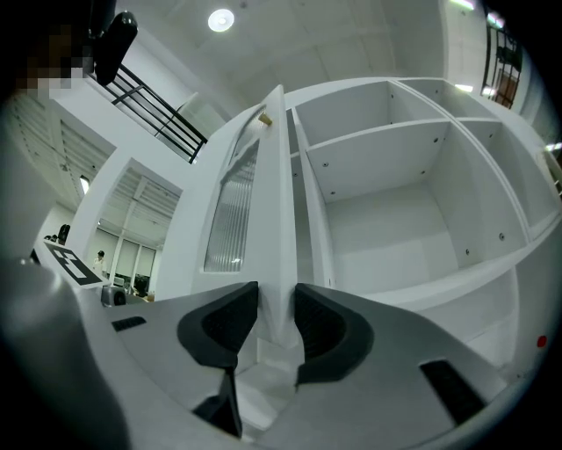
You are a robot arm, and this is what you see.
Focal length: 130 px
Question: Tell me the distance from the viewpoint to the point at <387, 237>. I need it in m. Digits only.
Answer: 0.329

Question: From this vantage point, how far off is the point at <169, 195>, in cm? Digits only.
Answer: 188.0

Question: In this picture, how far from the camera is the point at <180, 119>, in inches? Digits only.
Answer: 63.7

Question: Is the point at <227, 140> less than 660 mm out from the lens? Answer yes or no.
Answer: no

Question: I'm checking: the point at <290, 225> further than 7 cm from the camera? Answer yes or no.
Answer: yes

